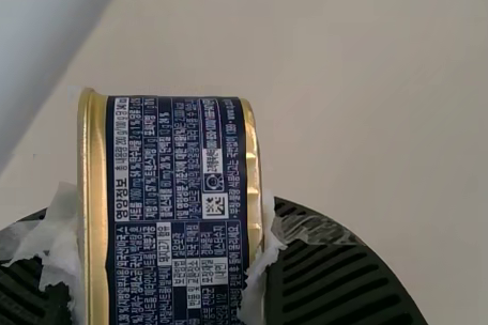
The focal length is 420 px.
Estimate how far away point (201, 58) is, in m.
0.412
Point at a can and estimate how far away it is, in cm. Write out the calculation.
Location: (172, 232)
Edge pixels: (81, 258), (253, 256)
Size in the image = √((253 - 81)² + (258 - 256)²) = 172 px
Actual size ≈ 4.1 cm
Distance = focal length × actual size / size in the image = 420 × 4.1 / 172 = 10.0 cm
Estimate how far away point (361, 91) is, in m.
0.371
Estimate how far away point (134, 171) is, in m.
0.101
